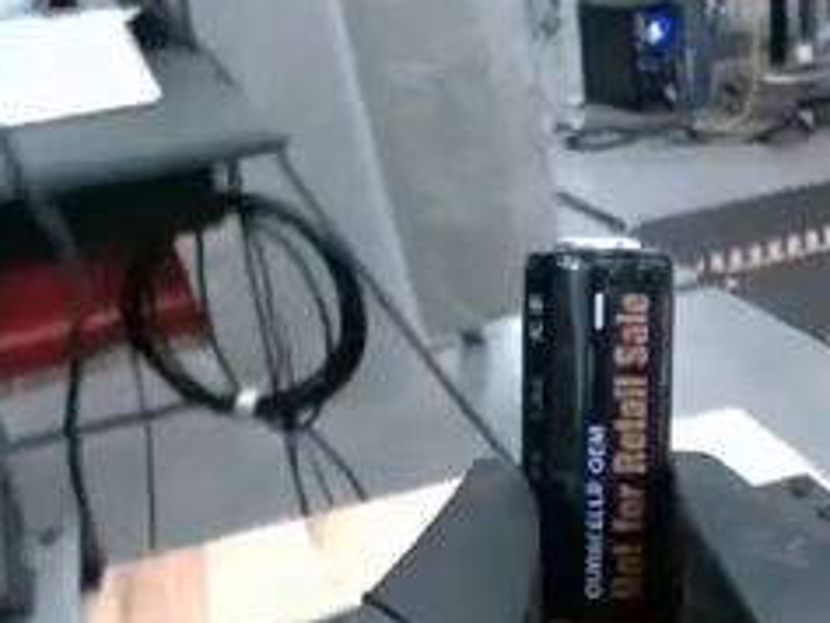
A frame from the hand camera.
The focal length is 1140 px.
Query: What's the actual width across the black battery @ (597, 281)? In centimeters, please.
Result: 1.3cm
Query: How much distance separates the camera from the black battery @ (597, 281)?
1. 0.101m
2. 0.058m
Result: 1.
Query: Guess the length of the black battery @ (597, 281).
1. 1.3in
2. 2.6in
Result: 1.
